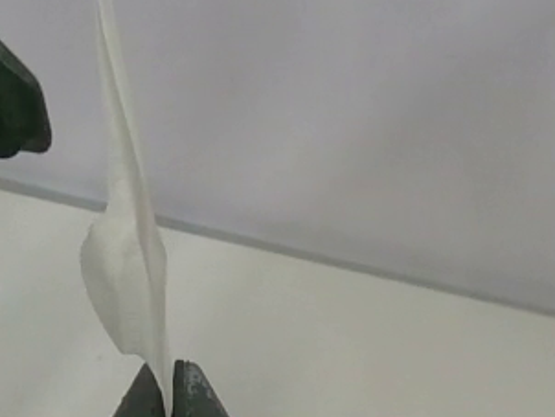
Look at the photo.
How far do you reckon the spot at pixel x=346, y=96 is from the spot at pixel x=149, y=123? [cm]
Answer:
approx. 21.1 cm
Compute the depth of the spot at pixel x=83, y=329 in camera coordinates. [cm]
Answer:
approx. 67.2 cm
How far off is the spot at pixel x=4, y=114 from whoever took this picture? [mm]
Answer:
approx. 102 mm
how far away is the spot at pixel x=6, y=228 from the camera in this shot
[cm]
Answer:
approx. 79.7 cm
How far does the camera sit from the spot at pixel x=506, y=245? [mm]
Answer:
approx. 652 mm
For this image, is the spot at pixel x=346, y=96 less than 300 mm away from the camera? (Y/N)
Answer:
N
